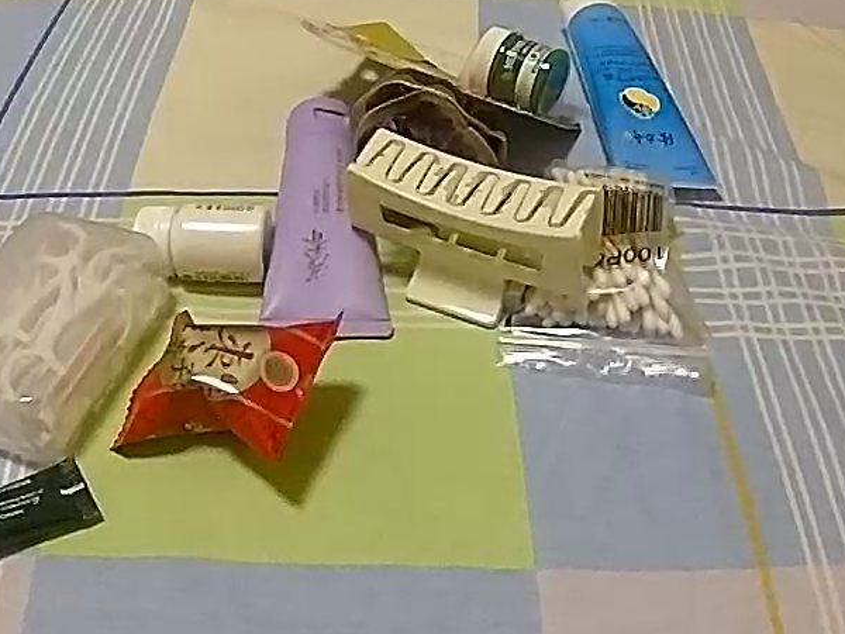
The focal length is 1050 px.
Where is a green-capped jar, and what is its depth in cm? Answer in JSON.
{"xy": [521, 62], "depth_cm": 39.8}
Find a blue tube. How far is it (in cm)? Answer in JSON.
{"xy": [631, 85], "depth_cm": 42.5}
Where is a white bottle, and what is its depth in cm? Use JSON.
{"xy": [204, 241], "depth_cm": 34.2}
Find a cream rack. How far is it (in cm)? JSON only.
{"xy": [490, 214], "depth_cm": 32.8}
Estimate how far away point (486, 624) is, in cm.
28.4
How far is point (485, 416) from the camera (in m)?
0.33
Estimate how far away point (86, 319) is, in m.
0.32
